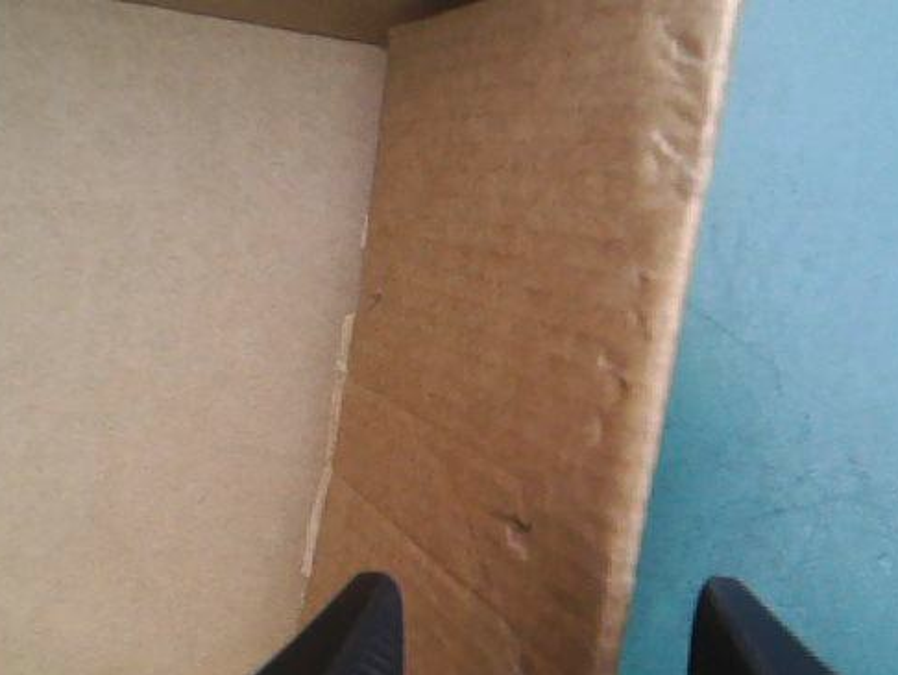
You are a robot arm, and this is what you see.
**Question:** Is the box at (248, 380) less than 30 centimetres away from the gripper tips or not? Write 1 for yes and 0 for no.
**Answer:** 1

